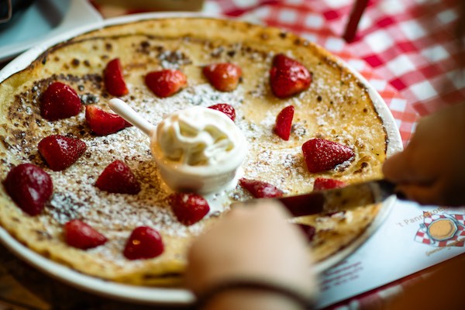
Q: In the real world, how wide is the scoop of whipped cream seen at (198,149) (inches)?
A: approximately 2.7 in
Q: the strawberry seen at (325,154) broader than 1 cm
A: yes
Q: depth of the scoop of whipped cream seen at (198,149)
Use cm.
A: approximately 54.7 cm
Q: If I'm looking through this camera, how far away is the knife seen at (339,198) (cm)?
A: approximately 52.5 cm
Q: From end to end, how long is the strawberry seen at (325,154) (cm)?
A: approximately 3.9 cm
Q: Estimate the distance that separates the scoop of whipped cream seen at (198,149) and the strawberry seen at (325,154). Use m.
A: approximately 0.104 m
